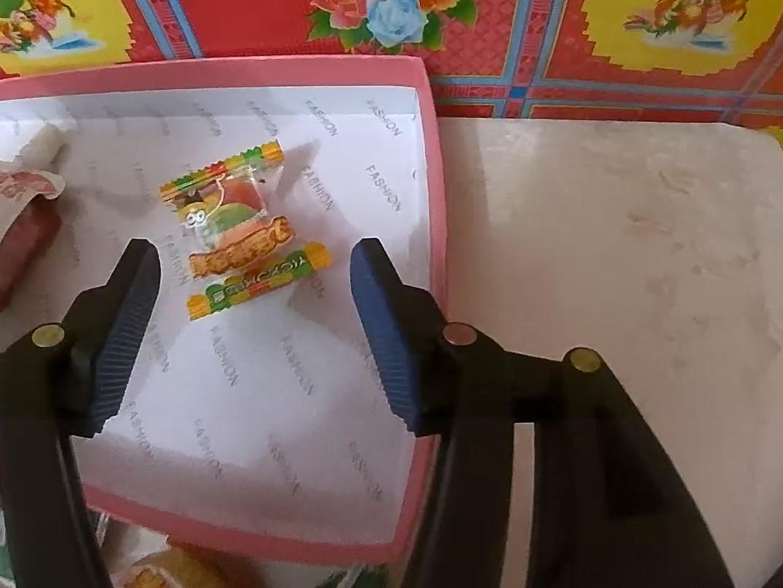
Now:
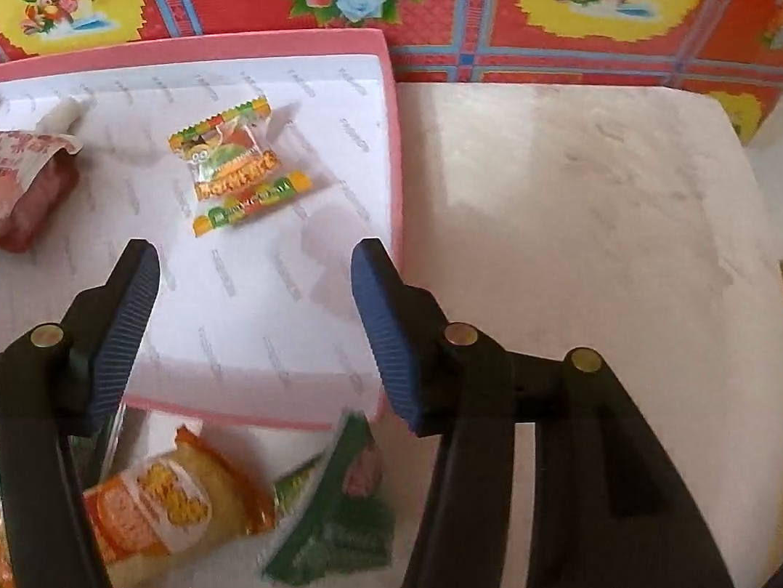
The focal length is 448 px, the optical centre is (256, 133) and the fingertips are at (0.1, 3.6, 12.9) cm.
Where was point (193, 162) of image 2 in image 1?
[188, 225]
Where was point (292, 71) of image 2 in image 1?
[310, 102]
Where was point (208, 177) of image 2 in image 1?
[206, 248]
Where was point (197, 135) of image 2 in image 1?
[194, 189]
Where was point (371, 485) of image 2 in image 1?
out of view
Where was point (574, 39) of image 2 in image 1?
[641, 72]
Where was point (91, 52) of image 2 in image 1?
[75, 74]
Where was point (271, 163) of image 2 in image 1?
[282, 234]
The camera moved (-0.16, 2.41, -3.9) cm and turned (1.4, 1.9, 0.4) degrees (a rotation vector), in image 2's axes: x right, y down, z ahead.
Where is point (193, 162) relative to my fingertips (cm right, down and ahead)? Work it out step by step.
Same point in image 1: (188, 225)
Lens distortion: small
Without the rotation = (188, 225) rotated by (-1.4, -1.9, -0.4) degrees = (173, 238)
Disparity in y = 238 - 162 = 76 px
Pixels from centre = 238 - 133 = 105 px
Depth = (focal length * move down - pixels from centre * move ahead) / disparity = (448 * 2.41 - 105 * (-3.9)) / 76 = (1079.68 - (-409.5)) / 76 = 1489.18 / 76 = 19.6 cm
Right of the camera = (x - centre x) * depth / focal length = (193 - 256) * 19.6 / 448 = -2.8 cm
Down from the camera = (y - centre y) * depth / focal length = (162 - 133) * 19.6 / 448 = 1.3 cm
From the fingertips = (right, down, depth) - fingertips = (-2.8, 1.3, 19.6) - (0.1, 3.6, 12.9) = (-2.9, -2.3, 6.7) cm
Between the fingers? no
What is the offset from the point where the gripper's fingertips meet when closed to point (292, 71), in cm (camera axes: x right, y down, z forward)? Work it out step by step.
Same point in image 1: (310, 102)
Lens distortion: small
Without the rotation = (310, 102) rotated by (-1.4, -1.9, -0.4) degrees = (295, 113)
Disparity in y = 113 - 71 = 42 px
Pixels from centre = 113 - 133 = -20 px
Depth = (focal length * move down - pixels from centre * move ahead) / disparity = (448 * 2.41 - (-20) * (-3.9)) / 42 = (1079.68 - 78) / 42 = 1001.68 / 42 = 23.8 cm
Right of the camera = (x - centre x) * depth / focal length = (292 - 256) * 23.8 / 448 = 1.9 cm
Down from the camera = (y - centre y) * depth / focal length = (71 - 133) * 23.8 / 448 = -3.3 cm
From the fingertips = (right, down, depth) - fingertips = (1.9, -3.3, 23.8) - (0.1, 3.6, 12.9) = (1.8, -6.9, 10.9) cm
Between the fingers? no
